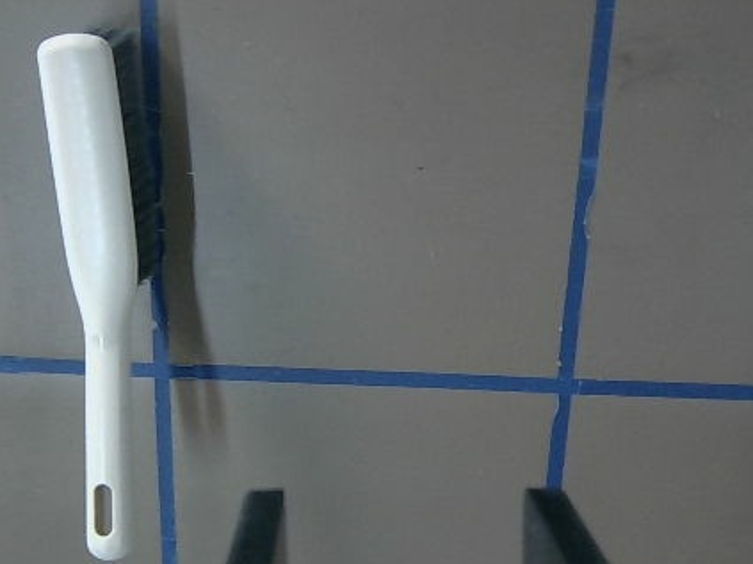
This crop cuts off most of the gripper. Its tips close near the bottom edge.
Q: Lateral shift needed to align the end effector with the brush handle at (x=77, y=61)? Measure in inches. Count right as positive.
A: -6
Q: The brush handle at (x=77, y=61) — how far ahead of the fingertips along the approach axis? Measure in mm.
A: 253
